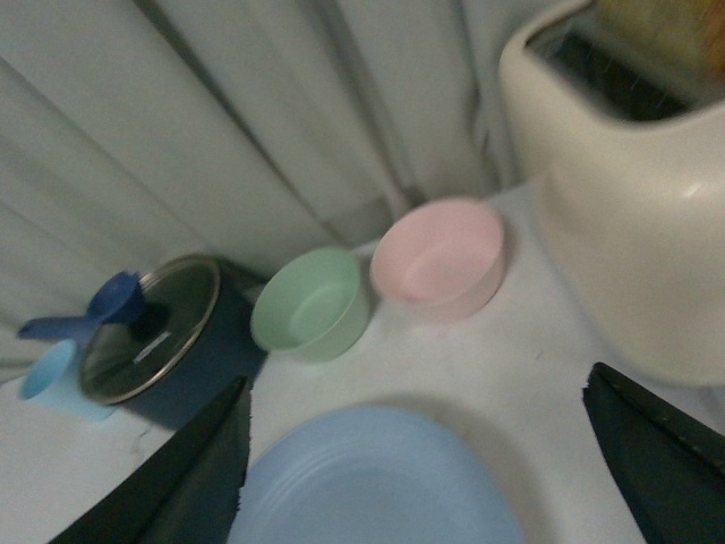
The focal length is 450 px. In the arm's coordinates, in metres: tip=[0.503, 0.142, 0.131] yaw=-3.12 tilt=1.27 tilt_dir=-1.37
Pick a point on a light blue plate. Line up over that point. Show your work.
Light blue plate: at (370, 475)
Where the gripper would land: (570, 536)
Gap right in the image ≈ -0.118 m
Gap up in the image ≈ 0.047 m
Image right, in the arm's axes = (cos(yaw), sin(yaw)) = (cos(-3.12), sin(-3.12)) = (-1.000, -0.022)
Image up, in the arm's axes = (-sin(yaw), cos(yaw)) = (0.022, -1.000)
Move = gap right × image right + gap up × image up = -0.118 × (-1.000, -0.022) + 0.047 × (0.022, -1.000) = (0.119, -0.044) m
Target = tip + move = (0.503, 0.142) + (0.119, -0.044) = (0.622, 0.098) m
Length of the move = √(0.119² + (-0.044)²) = 0.127 m
Lined up to begin with (within 0.02 m)? 0.127 ≥ 0.02, so no
